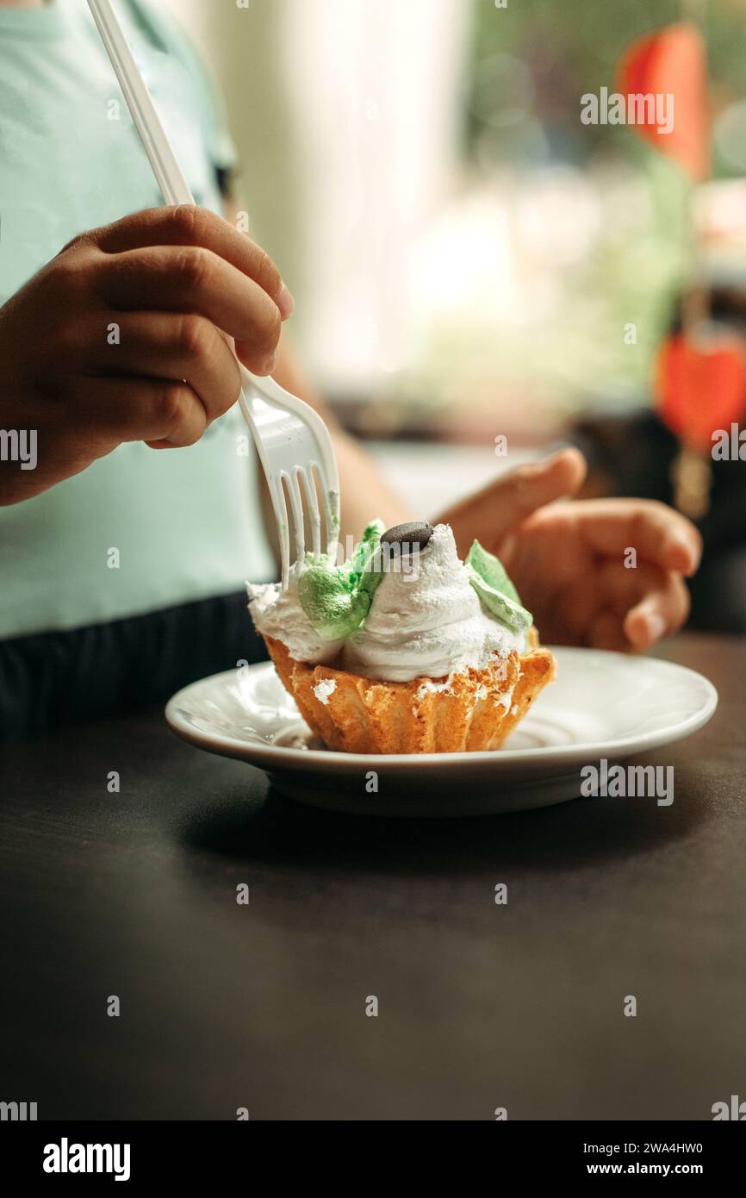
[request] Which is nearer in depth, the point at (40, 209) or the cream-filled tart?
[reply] The cream-filled tart
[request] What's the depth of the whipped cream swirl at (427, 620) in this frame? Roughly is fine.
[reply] 47 cm
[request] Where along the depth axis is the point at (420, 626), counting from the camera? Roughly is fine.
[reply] 47 cm
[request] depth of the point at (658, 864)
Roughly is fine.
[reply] 43 cm
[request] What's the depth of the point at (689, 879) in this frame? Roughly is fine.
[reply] 42 cm
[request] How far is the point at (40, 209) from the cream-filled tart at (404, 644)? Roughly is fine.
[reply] 24 cm
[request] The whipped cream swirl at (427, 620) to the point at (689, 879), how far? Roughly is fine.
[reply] 10 cm
